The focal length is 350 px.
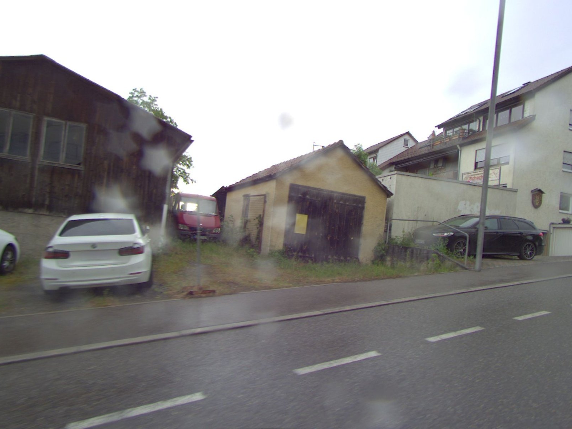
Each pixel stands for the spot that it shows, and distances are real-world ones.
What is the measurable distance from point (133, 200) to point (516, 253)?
1292cm

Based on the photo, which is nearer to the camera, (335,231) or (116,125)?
(116,125)

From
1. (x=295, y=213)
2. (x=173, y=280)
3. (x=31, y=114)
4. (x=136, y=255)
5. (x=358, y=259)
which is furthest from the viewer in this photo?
(x=358, y=259)

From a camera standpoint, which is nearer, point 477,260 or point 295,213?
point 477,260

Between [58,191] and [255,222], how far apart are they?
6.06 metres

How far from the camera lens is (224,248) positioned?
1221 centimetres

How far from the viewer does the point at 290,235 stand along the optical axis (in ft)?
38.5

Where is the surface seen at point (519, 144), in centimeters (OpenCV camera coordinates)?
(1479, -426, 2309)

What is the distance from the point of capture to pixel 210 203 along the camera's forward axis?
15.9 meters

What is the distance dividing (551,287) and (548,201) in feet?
64.1

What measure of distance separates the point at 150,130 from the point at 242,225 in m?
4.84

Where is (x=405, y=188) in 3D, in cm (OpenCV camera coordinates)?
(456, -96, 1377)

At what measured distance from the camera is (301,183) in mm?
11974

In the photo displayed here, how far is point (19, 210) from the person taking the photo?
9.09 metres

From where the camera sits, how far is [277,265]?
10431 mm

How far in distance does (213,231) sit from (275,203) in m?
3.71

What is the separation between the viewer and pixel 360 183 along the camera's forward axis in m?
13.0

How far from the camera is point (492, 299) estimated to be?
6614 millimetres

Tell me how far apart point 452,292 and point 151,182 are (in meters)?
8.41

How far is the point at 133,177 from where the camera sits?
10.2m

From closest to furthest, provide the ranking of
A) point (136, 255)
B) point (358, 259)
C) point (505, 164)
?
1. point (136, 255)
2. point (358, 259)
3. point (505, 164)

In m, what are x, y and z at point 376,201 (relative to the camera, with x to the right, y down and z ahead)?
(3.36, -0.47, 13.26)

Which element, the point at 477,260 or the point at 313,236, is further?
the point at 313,236
